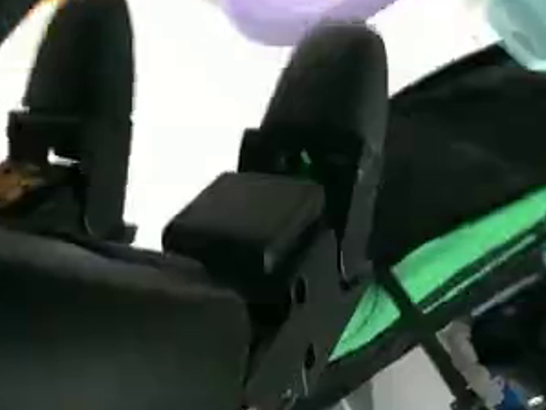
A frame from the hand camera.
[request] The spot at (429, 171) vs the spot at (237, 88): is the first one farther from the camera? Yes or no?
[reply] Yes.
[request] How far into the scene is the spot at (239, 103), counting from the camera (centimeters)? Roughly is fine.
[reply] 47 cm.
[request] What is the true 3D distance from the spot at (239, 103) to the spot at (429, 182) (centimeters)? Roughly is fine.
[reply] 55 cm.
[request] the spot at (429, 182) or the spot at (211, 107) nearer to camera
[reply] The spot at (211, 107).
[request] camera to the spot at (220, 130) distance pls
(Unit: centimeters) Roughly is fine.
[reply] 49 cm.
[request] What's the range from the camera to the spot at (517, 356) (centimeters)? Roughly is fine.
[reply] 304 cm.
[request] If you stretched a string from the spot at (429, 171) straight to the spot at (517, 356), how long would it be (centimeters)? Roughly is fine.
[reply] 231 cm.
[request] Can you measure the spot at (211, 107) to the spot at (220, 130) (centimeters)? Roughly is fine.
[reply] 4 cm.
